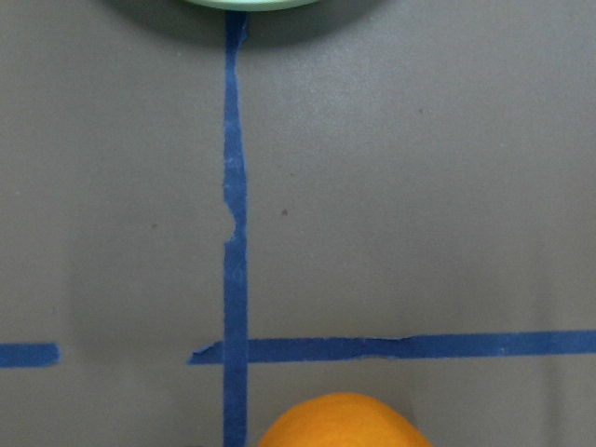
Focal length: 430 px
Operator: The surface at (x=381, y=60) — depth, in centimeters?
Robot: 19.0 cm
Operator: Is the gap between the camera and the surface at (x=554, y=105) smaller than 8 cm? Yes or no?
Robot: no
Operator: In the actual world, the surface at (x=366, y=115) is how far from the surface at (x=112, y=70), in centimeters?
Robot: 11.2 cm
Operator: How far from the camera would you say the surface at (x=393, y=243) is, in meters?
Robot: 0.184 m
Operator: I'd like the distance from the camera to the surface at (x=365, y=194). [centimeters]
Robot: 18.5 cm
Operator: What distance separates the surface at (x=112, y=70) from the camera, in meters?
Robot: 0.185 m
